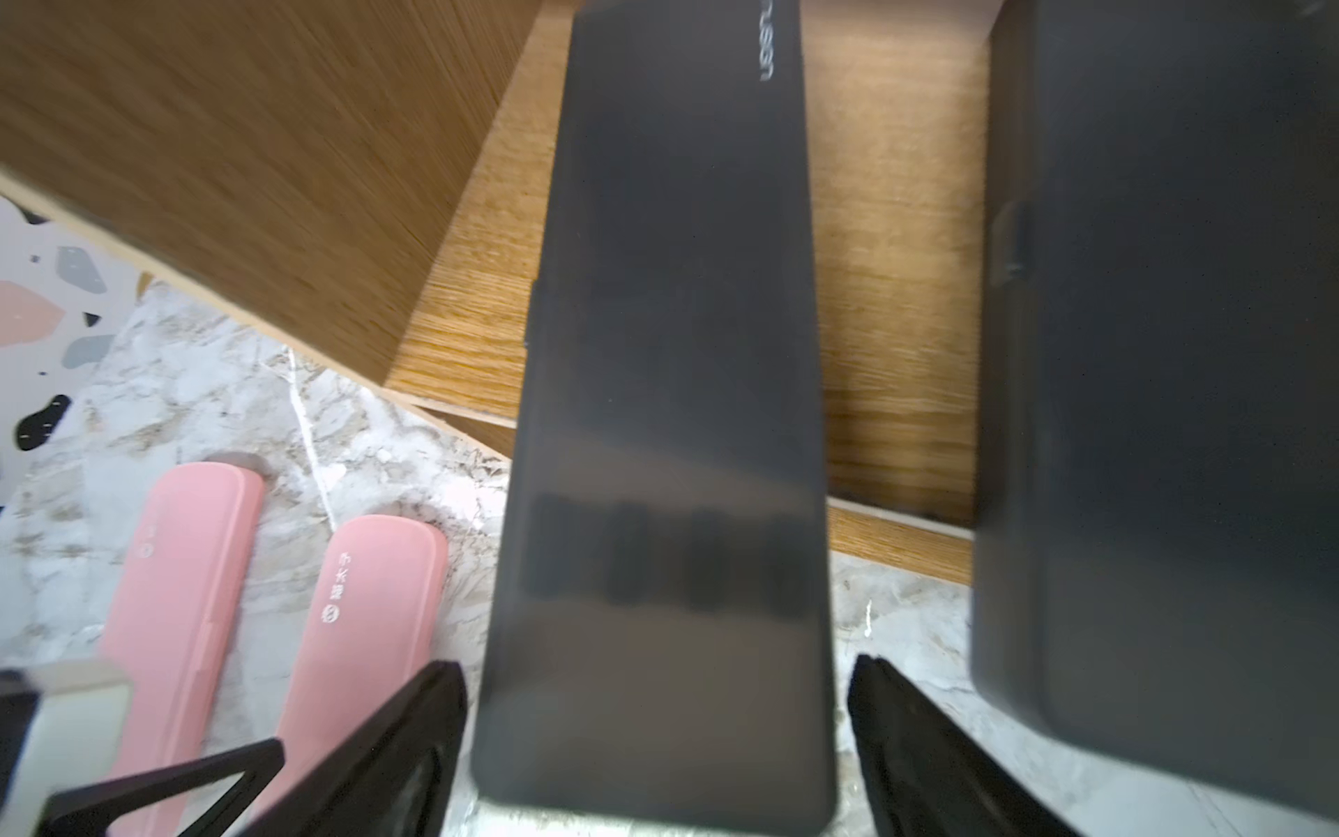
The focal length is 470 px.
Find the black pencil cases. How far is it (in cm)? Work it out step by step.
Pixel: (674, 363)
Edges: (518, 418), (822, 418)
Apparent span = 822 - 518 = 304 px
Physical span ~ 6.7 cm
Distance = focal length * physical span / apparent span = 470 * 6.7 / 304 = 10.4 cm
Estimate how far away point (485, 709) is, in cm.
8.9
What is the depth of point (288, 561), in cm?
31.8
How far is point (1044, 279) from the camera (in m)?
0.101
